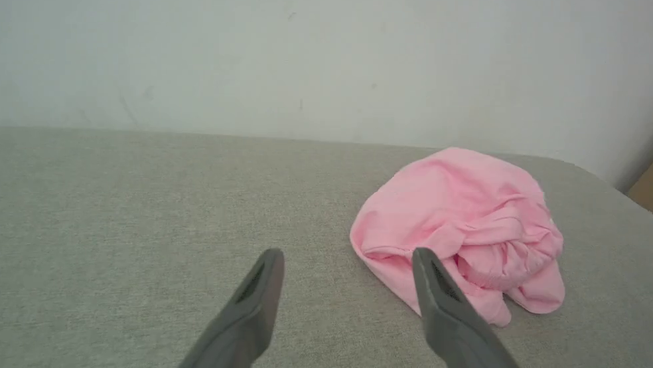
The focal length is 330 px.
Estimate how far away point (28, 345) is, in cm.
16.4
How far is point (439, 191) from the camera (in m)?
0.259
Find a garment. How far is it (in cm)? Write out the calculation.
Pixel: (458, 206)
Edges: (355, 218), (561, 249)
Size in pixels = sqrt((561 - 355)^2 + (249 - 218)^2) = 208 px
Physical size: about 15.8 cm
Depth = focal length * physical size / size in pixels = 330 * 15.8 / 208 = 25.1 cm
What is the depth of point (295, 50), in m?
0.506
